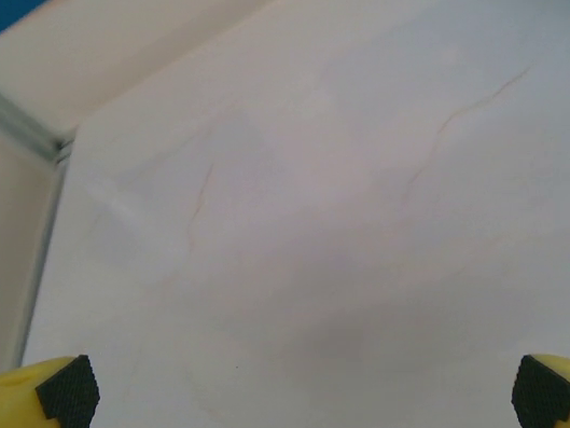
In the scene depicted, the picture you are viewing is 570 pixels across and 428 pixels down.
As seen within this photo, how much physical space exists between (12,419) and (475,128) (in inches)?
11.66

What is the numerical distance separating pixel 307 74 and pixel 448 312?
26.9 centimetres

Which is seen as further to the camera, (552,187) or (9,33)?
(9,33)

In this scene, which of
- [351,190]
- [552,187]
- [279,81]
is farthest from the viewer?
[279,81]

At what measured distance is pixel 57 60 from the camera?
545mm

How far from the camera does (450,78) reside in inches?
12.73

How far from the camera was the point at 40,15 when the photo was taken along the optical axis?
503 millimetres

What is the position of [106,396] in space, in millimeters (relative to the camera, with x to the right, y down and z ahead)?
(-132, 135, 312)

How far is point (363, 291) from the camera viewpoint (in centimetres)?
26.3

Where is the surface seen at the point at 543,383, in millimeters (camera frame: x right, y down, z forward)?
(51, 33, 81)

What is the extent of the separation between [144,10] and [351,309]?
0.452 metres

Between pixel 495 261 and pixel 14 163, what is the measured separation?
1.915 ft

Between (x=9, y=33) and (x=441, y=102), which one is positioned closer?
(x=441, y=102)

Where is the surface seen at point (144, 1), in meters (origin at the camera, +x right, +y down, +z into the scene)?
(-0.167, -0.254, 0.510)

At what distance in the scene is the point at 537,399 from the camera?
8.4cm

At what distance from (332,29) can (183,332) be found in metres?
0.325

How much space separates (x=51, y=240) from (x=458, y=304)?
0.433m

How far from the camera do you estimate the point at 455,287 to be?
0.780 feet

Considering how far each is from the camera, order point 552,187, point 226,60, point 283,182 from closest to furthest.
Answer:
1. point 552,187
2. point 283,182
3. point 226,60

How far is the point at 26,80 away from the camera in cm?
55.6

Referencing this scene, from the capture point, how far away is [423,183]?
28.4 cm

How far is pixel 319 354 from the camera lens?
0.254 m

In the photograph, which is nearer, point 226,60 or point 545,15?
point 545,15
